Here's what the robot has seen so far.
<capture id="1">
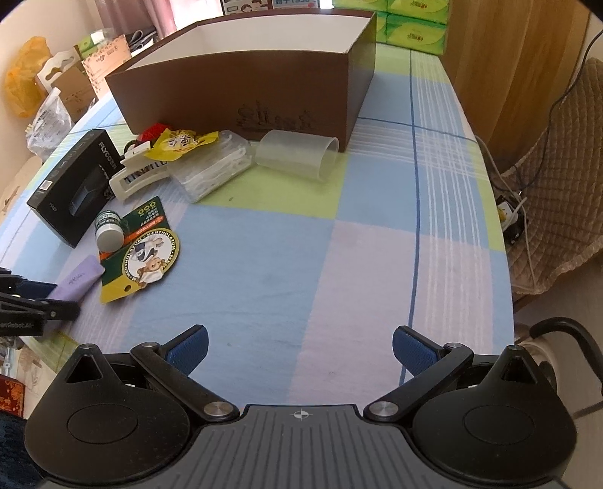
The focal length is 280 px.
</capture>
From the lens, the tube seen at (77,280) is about 21.8 centimetres away.
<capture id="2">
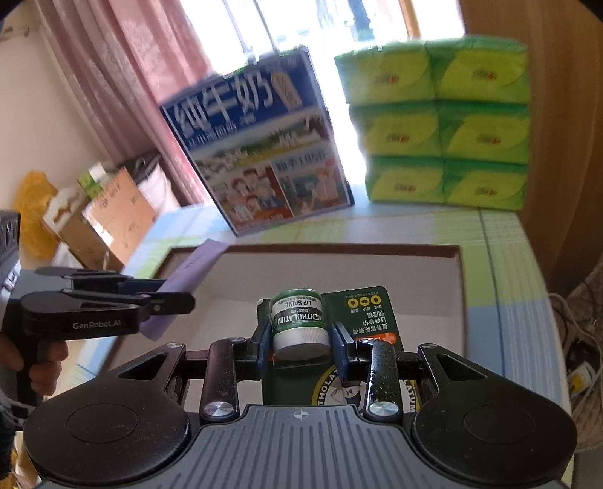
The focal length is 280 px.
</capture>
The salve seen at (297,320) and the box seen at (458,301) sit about 14.4 centimetres from each other.
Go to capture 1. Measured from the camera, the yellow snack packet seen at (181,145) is 26.7 centimetres away.
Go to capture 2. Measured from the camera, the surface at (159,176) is 137.9 centimetres away.
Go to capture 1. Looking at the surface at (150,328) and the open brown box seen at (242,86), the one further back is the open brown box seen at (242,86).
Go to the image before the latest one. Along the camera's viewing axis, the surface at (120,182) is 26.4 centimetres out.
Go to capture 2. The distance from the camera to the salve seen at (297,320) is 12.5 centimetres.
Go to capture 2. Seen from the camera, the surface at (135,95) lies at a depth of 114.1 centimetres.
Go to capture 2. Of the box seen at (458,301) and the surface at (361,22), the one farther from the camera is the surface at (361,22).
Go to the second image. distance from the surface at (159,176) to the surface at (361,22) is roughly 152.3 centimetres
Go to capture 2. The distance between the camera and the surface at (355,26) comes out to 125.3 centimetres.
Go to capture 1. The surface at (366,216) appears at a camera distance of 24.4 centimetres.
